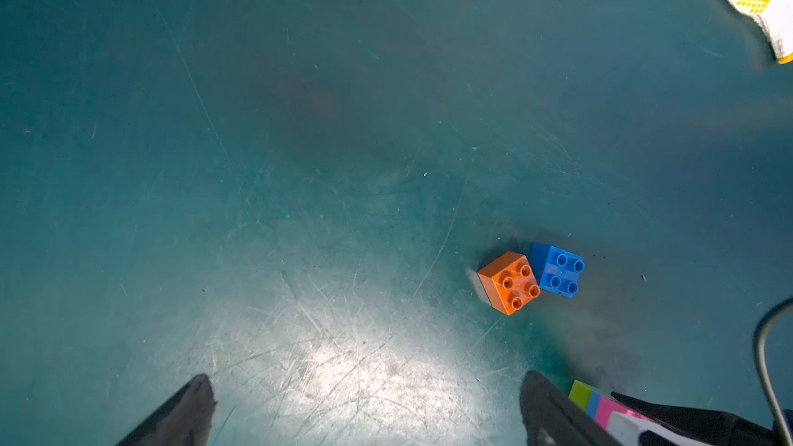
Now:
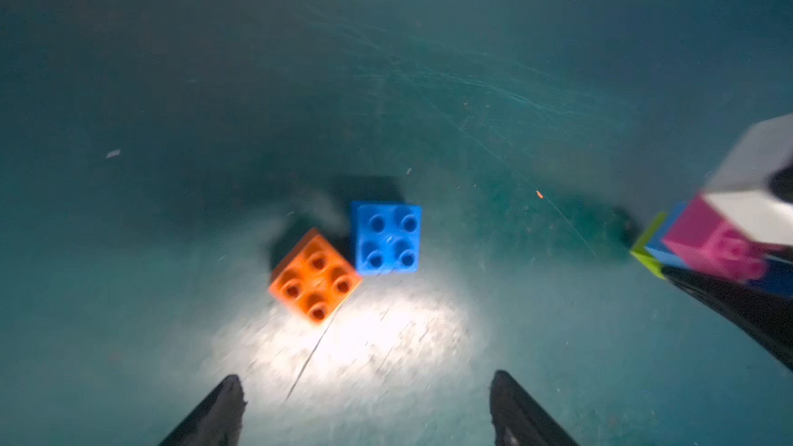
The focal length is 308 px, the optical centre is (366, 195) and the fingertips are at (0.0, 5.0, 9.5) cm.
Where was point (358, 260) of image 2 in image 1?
[542, 279]
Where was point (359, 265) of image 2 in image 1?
[542, 282]
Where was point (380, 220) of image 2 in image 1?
[563, 258]
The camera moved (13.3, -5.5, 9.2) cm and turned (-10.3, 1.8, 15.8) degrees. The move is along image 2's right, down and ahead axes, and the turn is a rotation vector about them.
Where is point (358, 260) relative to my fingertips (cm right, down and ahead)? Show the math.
In image 1: (542, 279)
Lens distortion: small
Corrected for the turn = (542, 279) rotated by (10.3, -1.8, -15.8) degrees = (535, 174)
Shift in x = 535 − 358 = 177 px
Pixels from centre = 535 − 366 = 169 px
Depth = (focal length × move right − pixels from centre × move ahead) ÷ shift = (308 × 13.3 − 169 × 9.2) ÷ 177 = (4096.4 − 1554.8) ÷ 177 = 2541.6 ÷ 177 = 14.4 cm
Right of the camera ≈ -0.4 cm
Down from the camera ≈ 2.8 cm
From the fingertips = (right, down, depth) − fingertips = (-0.4, 2.8, 14.4) − (0.0, 5.0, 9.5) = (-0.4, -2.2, 4.9) cm
Would closing now pinch that exact spot? no
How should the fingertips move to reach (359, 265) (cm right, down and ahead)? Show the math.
In image 1: (542, 282)
Lens distortion: small
Corrected for the turn = (542, 282) rotated by (10.3, -1.8, -15.8) degrees = (535, 177)
Shift in x = 535 − 359 = 176 px
Pixels from centre = 535 − 366 = 169 px
Depth = (focal length × move right − pixels from centre × move ahead) ÷ shift = (308 × 13.3 − 169 × 9.2) ÷ 176 = (4096.4 − 1554.8) ÷ 176 = 2541.6 ÷ 176 = 14.4 cm
Right of the camera ≈ -0.3 cm
Down from the camera ≈ 3.1 cm
From the fingertips = (right, down, depth) − fingertips = (-0.3, 3.1, 14.4) − (0.0, 5.0, 9.5) = (-0.3, -1.9, 4.9) cm
Would closing now pinch that exact spot? no
